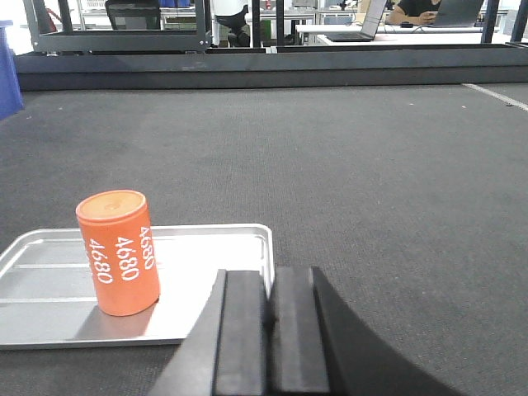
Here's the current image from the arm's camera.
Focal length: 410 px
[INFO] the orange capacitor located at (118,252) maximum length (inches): 3.6
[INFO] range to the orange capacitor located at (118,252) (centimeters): 27.4
